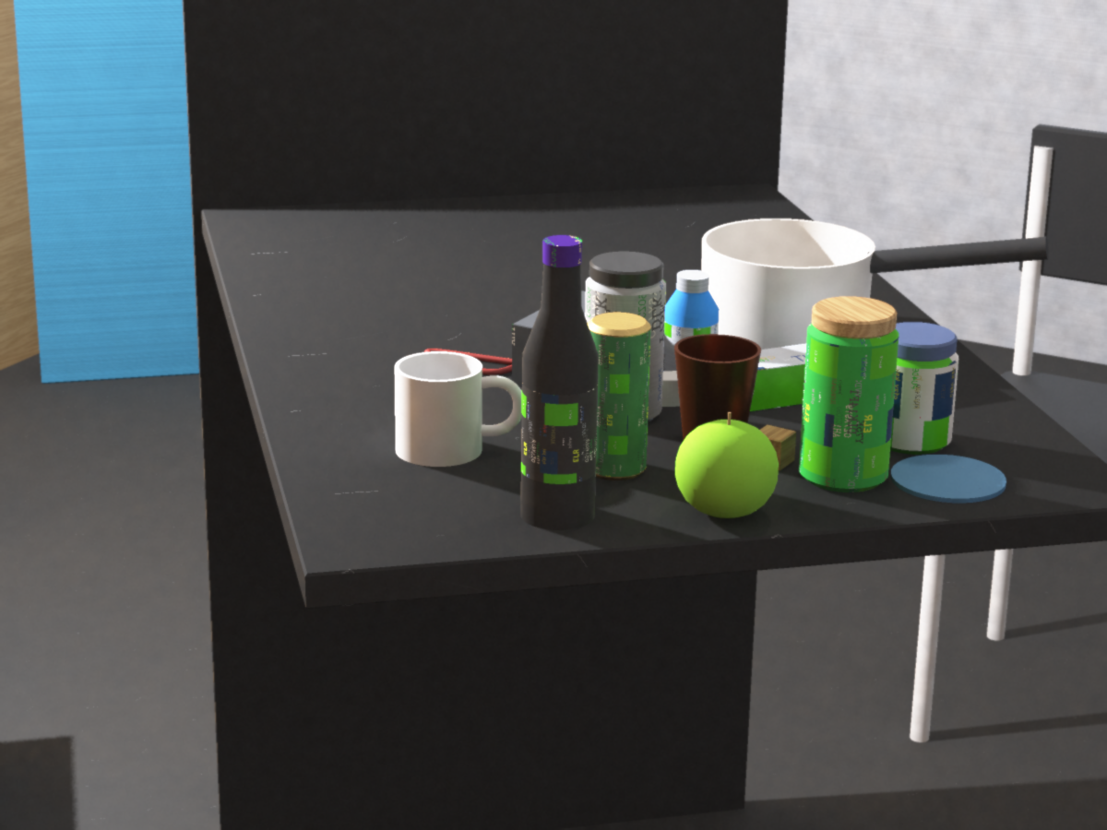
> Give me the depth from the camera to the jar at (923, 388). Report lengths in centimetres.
Roughly 188 centimeters from the viewpoint.
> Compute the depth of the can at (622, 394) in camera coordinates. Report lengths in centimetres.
181 centimeters from the camera.
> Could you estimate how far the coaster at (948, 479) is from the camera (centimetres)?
The camera is 184 centimeters from the coaster at (948, 479).
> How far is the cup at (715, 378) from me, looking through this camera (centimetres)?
186 centimeters or so.
